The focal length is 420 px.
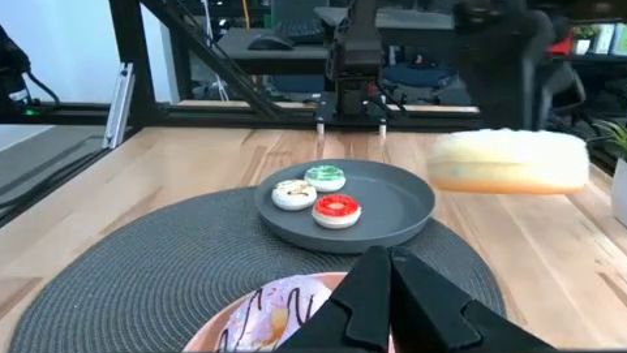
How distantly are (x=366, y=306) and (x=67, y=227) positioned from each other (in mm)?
461

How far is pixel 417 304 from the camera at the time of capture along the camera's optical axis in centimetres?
7.2

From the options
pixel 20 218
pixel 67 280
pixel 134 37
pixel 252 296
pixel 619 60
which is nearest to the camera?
pixel 252 296

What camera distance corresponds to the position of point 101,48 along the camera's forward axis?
3.18m

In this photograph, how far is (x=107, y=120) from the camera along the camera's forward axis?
0.69 metres

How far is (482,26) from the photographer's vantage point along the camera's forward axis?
0.23 meters

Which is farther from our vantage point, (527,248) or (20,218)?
(20,218)

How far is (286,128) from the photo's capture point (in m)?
0.75

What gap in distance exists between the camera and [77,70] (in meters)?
3.03

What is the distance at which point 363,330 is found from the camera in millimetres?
62

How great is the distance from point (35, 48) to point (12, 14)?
0.21 metres

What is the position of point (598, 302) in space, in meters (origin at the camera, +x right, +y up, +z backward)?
(0.237, -0.105, -0.327)

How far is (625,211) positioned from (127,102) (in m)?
0.71

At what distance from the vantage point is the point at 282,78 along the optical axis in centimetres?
124.8

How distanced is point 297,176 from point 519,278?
27.3cm

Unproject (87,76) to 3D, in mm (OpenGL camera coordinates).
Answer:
(-1558, 696, -3103)

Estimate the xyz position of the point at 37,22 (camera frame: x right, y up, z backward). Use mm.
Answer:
(-1687, 942, -2772)

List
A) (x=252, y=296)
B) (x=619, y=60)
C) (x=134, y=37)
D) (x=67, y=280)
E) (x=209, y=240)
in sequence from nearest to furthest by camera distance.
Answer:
(x=252, y=296), (x=67, y=280), (x=209, y=240), (x=134, y=37), (x=619, y=60)

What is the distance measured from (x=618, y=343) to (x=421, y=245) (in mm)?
175

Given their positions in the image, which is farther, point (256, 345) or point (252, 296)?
point (252, 296)

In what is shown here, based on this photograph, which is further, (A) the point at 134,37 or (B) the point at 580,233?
(A) the point at 134,37

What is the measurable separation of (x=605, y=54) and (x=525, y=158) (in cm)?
248.7

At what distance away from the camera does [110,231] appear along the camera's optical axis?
0.44m
